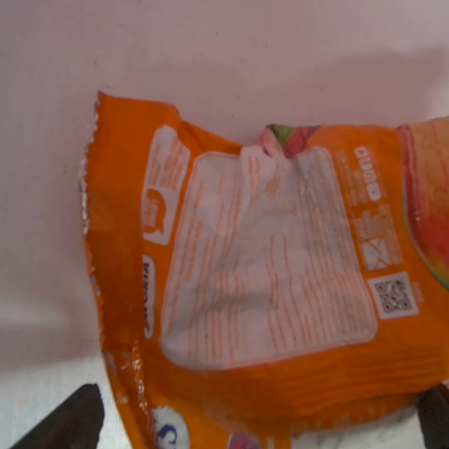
The small QR code: how wide? Roughly is fine. Answer in a sentence.
The estimated width of the small QR code is 1 cm.

Where along the depth axis is the small QR code, counting from the camera? Roughly is fine. Answer in a sentence.
Judging by eye, the small QR code is 10 cm from the camera.

